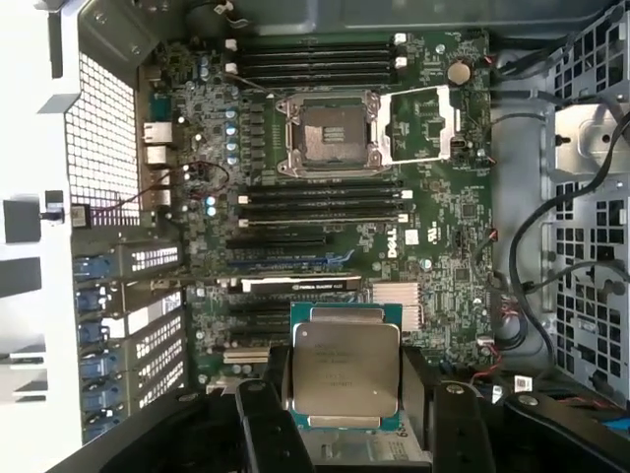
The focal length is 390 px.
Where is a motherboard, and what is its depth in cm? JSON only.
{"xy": [333, 152], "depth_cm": 35.1}
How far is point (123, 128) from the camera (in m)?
0.296
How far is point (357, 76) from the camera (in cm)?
34.9
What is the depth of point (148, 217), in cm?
32.6
